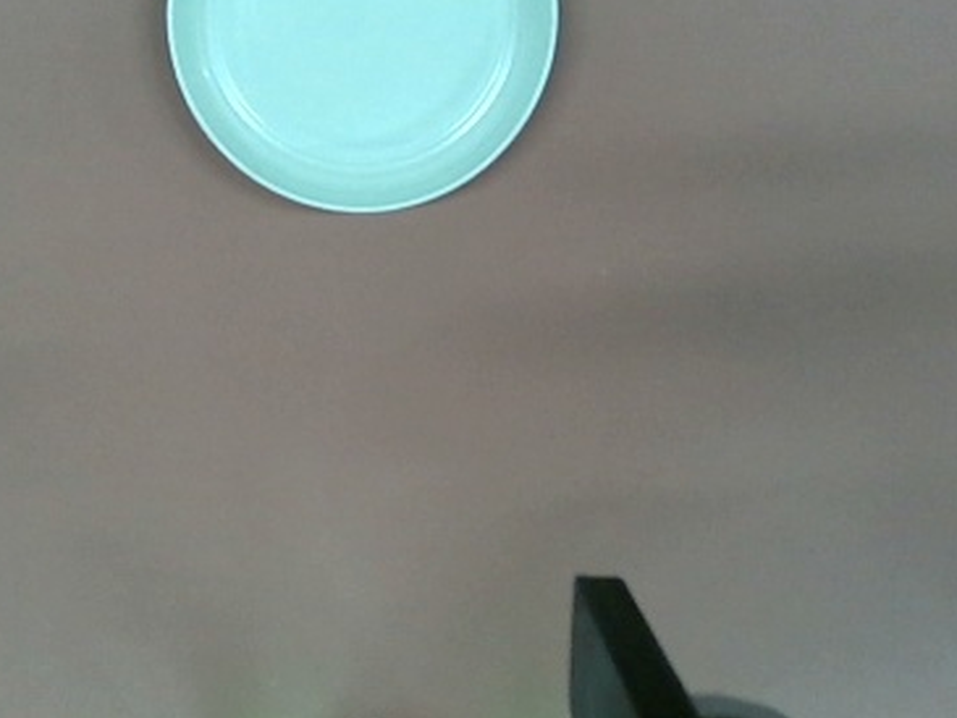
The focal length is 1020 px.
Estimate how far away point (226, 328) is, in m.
0.59
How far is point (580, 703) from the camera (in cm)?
13.8
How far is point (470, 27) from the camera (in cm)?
53.7
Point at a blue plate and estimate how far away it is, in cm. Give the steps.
Pixel: (363, 1)
Endpoints: (169, 14), (557, 14)
Apparent size = 557 - 169 = 388 px
Physical size ≈ 19.9 cm
Distance = focal length * physical size / apparent size = 1020 * 19.9 / 388 = 52.3 cm
